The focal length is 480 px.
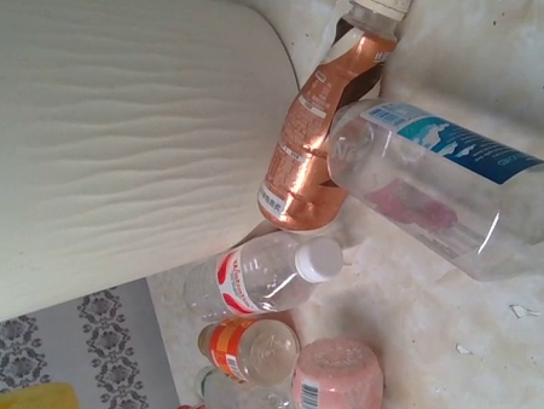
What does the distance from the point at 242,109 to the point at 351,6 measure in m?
0.10

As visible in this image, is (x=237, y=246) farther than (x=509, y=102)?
Yes

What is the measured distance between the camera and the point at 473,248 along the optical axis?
0.663 feet

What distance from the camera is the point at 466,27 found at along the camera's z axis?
249mm

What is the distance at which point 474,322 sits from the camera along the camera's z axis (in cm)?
27.1

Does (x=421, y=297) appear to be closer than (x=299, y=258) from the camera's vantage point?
Yes

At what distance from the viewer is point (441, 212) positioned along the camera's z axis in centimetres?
21.4

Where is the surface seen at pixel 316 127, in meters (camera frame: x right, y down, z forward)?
(0.027, -0.046, 0.289)

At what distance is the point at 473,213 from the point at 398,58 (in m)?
0.13

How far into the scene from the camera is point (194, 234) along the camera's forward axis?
0.36 meters

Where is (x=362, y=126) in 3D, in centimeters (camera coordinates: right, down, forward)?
(4.9, -4.2, 25.5)

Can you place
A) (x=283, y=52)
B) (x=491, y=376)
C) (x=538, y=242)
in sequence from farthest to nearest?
(x=283, y=52)
(x=491, y=376)
(x=538, y=242)

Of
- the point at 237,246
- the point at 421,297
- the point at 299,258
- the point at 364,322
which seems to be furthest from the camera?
the point at 237,246

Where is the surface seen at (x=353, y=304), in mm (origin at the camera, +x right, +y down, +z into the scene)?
(64, 78, 364)

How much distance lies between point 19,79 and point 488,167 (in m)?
0.24

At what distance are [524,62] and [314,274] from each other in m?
0.18

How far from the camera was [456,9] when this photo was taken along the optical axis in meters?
0.25

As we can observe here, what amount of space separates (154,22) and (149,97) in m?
0.06

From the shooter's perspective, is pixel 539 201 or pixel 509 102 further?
pixel 509 102

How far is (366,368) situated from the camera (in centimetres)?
30.6

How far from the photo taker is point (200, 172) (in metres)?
0.33

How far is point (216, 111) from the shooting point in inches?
13.16

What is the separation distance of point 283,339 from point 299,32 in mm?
261
